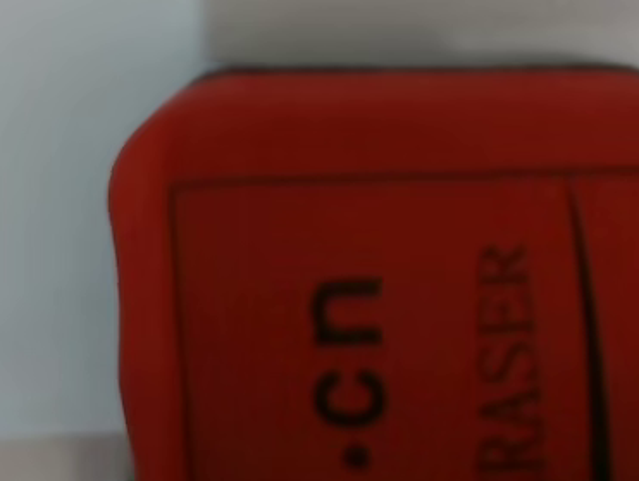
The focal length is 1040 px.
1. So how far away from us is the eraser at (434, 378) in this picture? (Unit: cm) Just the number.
9.6
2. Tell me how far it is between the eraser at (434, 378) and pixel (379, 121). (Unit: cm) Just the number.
2.4
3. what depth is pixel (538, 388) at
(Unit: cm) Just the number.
9.6
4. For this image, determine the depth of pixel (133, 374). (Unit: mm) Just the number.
97
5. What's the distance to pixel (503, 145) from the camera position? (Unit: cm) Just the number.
9.2
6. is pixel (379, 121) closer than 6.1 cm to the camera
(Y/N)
N
